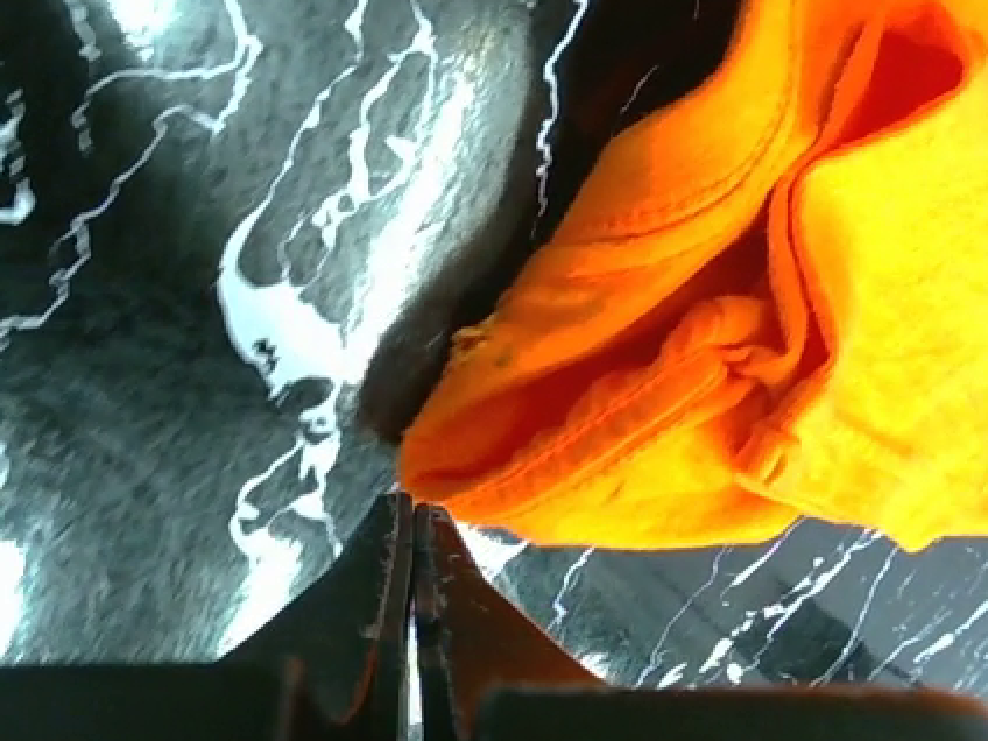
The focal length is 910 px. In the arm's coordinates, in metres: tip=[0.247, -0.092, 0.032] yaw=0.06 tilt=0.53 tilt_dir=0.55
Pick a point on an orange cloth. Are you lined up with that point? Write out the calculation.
Orange cloth: at (856, 287)
Going straight down, the gripper lands at: (357, 445)
Offset right in the image ≈ 0.097 m
Offset up in the image ≈ 0.019 m
Image right, in the arm's axes = (cos(yaw), sin(yaw)) = (cos(0.06), sin(0.06)) = (0.998, 0.060)
Image up, in the arm's axes = (-sin(yaw), cos(yaw)) = (-0.060, 0.998)
Move = offset right · image right + offset up · image up = 0.097 · (0.998, 0.060) + 0.019 · (-0.060, 0.998) = (0.096, 0.025) m
New position = tip + move = (0.247, -0.092) + (0.096, 0.025) = (0.343, -0.067) m
Distance to move = √(0.096² + 0.025²) = 0.099 m
Lined up (within 0.02 m)? 0.099 ≥ 0.02, so no
